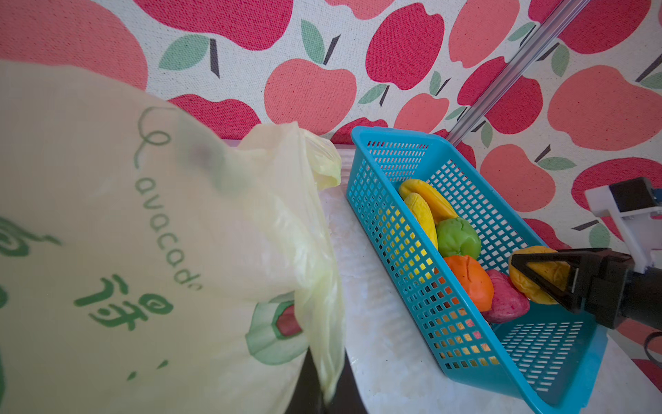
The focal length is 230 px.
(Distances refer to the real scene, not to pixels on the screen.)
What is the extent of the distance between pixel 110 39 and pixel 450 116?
0.727 metres

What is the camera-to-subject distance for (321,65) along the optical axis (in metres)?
0.381

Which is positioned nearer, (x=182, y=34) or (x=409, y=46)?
(x=182, y=34)

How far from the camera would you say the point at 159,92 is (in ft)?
0.997

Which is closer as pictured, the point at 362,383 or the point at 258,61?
the point at 362,383

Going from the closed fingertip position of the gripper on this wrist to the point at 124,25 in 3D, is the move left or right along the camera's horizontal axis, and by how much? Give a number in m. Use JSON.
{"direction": "left", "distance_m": 0.215}

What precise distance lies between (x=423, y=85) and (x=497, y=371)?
1.670 feet

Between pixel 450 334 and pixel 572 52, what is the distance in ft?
2.201

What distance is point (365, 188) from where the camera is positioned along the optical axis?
333 mm

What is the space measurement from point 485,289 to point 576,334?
0.105 m

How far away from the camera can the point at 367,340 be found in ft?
0.866

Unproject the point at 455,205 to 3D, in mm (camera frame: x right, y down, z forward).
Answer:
(248, 4, 444)

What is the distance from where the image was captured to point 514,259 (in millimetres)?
310

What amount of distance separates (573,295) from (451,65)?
0.469 metres

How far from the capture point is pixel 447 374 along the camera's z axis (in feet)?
0.883

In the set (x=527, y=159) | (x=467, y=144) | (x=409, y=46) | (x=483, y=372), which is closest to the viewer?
(x=483, y=372)

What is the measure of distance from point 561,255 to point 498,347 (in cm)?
15.7

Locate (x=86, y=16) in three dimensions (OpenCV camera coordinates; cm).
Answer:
(-23.9, -17.3, 23.0)

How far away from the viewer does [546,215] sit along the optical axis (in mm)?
581

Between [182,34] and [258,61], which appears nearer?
[182,34]

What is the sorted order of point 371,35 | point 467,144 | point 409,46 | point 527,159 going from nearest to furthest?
point 371,35, point 409,46, point 527,159, point 467,144

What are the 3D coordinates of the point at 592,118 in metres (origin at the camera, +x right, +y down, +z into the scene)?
(0.580, -0.173, 0.505)

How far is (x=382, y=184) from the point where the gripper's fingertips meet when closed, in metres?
0.218

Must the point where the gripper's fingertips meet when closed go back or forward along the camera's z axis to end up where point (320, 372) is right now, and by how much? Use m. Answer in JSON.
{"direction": "back", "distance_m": 0.027}

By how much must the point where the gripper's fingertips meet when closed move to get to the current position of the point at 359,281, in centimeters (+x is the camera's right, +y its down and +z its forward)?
(4.3, 4.6, 21.3)

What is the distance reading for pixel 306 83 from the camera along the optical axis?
15.40 inches

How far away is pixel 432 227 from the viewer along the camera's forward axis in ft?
1.198
